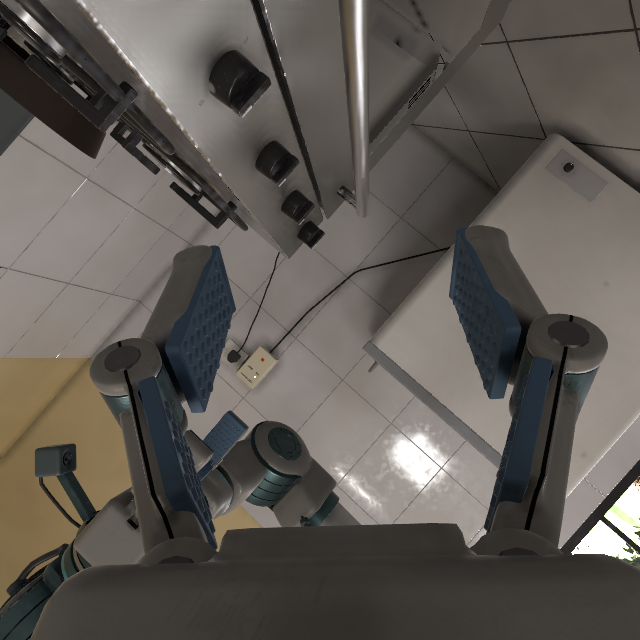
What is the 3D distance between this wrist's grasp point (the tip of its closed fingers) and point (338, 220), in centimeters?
179.5

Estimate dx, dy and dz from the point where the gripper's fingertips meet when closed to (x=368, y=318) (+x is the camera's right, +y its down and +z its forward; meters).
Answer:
(0.186, 0.003, 1.706)

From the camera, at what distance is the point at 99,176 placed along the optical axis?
1.27 metres

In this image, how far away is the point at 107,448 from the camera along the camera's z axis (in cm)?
191.9

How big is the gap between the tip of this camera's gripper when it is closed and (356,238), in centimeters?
177.1

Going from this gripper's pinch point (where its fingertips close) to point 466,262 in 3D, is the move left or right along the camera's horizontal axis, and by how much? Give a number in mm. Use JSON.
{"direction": "right", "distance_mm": 34}

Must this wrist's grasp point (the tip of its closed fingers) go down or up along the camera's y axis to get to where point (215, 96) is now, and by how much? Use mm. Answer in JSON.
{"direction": "up", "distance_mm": 163}

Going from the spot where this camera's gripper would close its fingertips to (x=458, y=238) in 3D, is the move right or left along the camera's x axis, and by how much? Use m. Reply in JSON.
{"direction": "right", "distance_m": 0.034}

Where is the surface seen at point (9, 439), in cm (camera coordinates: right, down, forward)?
(-127.5, 49.1, 190.9)

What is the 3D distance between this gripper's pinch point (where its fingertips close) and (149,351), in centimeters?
5.7

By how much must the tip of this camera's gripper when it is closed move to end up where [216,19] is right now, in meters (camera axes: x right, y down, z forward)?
(-0.076, -0.194, 0.179)

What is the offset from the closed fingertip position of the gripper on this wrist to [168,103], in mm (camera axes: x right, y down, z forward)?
(-114, -146, 198)

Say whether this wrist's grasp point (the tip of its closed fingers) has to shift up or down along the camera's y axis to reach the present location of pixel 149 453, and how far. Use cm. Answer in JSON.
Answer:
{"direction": "down", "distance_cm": 3.3}

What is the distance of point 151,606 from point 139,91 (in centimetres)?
38.3

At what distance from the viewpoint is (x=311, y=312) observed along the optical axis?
6.126ft

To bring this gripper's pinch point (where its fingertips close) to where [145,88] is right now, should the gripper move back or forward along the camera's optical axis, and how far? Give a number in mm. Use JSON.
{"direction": "forward", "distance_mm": 177}

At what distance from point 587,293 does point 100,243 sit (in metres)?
1.43

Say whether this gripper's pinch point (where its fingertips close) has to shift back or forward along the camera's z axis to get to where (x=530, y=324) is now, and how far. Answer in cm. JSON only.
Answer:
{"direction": "back", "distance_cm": 3.2}

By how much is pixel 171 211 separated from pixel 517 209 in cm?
114.9

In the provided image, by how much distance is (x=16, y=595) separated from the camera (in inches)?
14.54
